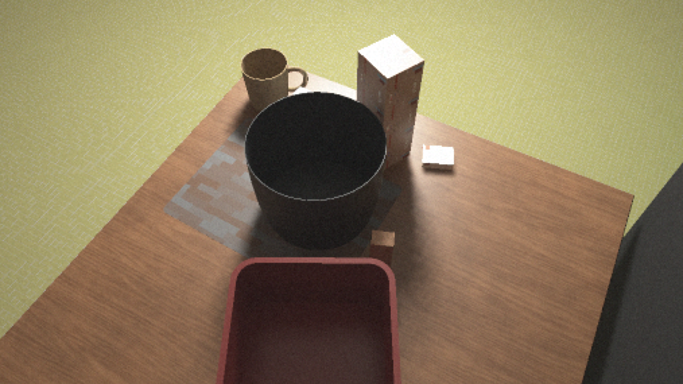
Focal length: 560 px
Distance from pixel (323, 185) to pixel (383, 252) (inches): 8
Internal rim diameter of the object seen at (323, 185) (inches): 8
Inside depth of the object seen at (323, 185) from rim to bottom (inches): 6
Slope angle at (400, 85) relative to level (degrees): 90
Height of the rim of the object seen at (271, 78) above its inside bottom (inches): 3
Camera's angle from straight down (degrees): 35
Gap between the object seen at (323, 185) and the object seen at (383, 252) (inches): 1
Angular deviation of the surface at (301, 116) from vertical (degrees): 2
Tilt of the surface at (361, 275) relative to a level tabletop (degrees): 90
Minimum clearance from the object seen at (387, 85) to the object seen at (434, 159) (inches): 1
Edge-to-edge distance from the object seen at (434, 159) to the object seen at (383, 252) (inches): 8
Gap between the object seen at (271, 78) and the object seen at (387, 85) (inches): 6
